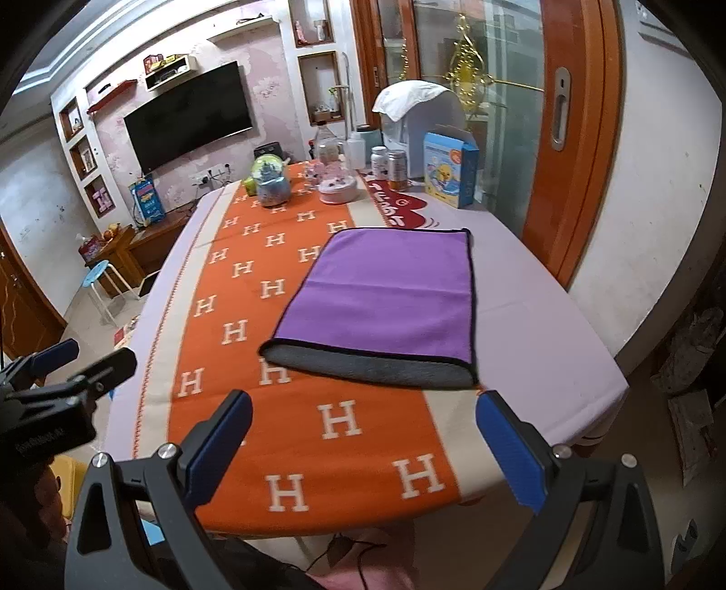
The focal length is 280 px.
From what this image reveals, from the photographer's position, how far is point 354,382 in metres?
0.35

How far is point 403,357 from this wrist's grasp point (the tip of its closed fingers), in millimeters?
211

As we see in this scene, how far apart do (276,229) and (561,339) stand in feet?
2.12

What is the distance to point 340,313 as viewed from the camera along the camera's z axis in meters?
0.42

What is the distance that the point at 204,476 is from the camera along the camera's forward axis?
0.07 m

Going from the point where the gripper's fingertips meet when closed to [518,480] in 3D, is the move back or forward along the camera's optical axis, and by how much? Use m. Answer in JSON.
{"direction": "back", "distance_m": 0.059}

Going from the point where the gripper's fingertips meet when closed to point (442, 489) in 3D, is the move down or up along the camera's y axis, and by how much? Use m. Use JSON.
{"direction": "down", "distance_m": 0.153}

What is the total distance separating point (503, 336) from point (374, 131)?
820 mm

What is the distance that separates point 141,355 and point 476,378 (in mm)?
589

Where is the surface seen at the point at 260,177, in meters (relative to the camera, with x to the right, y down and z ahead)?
(-0.295, -0.382, 0.684)

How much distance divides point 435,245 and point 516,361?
10.86 inches

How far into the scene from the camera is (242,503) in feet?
0.81

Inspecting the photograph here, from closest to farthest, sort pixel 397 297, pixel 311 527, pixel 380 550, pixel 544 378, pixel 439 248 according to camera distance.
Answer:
pixel 311 527, pixel 544 378, pixel 397 297, pixel 439 248, pixel 380 550

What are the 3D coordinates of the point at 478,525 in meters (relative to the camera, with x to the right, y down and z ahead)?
(0.412, 0.763, 0.711)

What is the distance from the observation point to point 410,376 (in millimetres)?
329

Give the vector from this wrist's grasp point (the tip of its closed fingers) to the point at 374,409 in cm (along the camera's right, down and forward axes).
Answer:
(1.1, 8.1, 19.3)

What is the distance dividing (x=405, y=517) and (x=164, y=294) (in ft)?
2.15

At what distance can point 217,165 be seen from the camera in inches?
75.22

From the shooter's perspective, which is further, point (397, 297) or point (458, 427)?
point (397, 297)

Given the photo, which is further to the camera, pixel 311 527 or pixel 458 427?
pixel 458 427

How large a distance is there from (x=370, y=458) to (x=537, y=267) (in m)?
0.45

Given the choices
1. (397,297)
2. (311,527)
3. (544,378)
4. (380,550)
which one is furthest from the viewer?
(380,550)

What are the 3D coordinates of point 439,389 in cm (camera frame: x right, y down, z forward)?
(9.4, 9.7, 32.8)

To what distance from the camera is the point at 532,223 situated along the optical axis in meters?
0.50

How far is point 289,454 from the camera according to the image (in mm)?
291

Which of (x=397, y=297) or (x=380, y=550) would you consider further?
(x=380, y=550)

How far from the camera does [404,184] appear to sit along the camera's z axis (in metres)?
0.70
